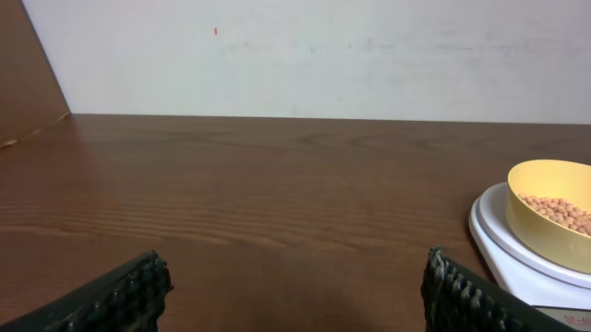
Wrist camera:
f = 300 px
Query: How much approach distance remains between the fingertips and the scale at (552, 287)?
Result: That'd be 107 millimetres.
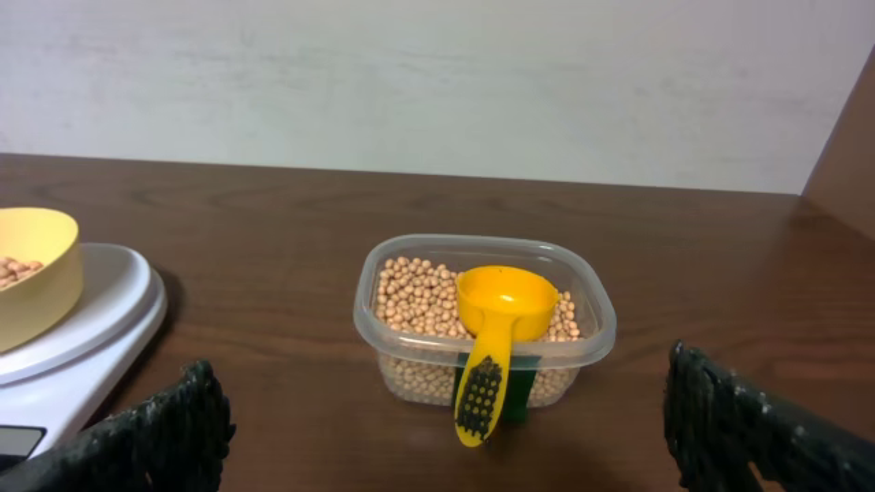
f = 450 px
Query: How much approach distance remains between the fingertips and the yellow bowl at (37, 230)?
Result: That'd be 210 millimetres.
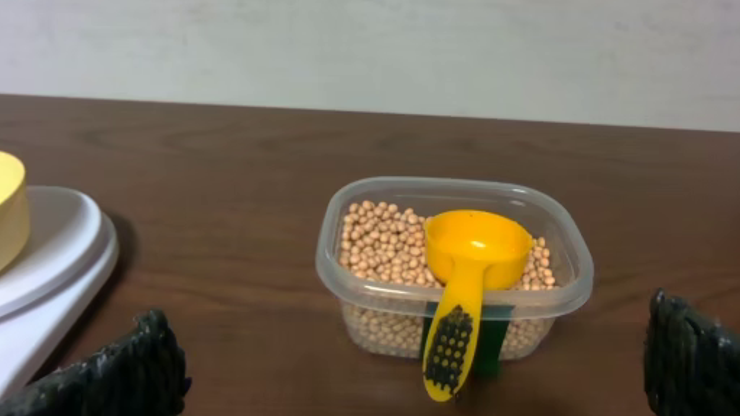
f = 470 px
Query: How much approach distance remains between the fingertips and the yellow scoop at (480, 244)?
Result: That'd be 188 millimetres.
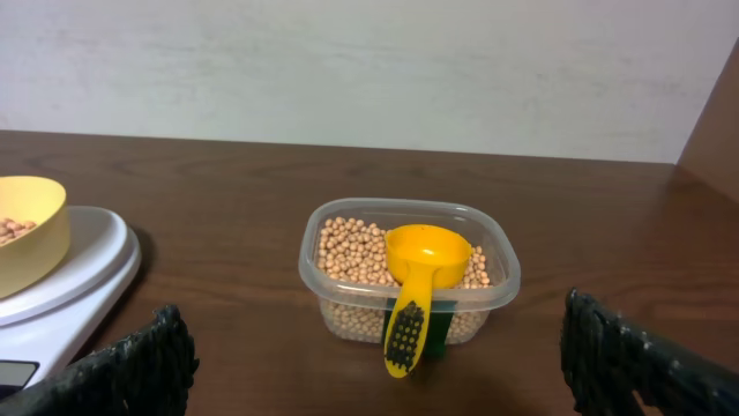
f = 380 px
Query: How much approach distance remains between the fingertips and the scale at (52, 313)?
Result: That'd be 138 millimetres.
